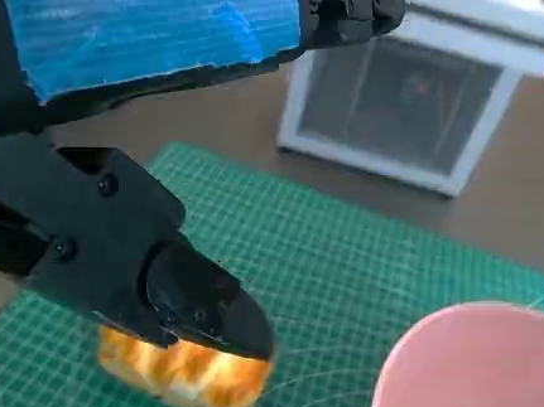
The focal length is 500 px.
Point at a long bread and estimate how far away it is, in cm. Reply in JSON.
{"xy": [189, 379], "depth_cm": 28.5}
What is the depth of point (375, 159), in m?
1.515
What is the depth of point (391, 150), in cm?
149.0
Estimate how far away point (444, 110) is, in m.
1.355
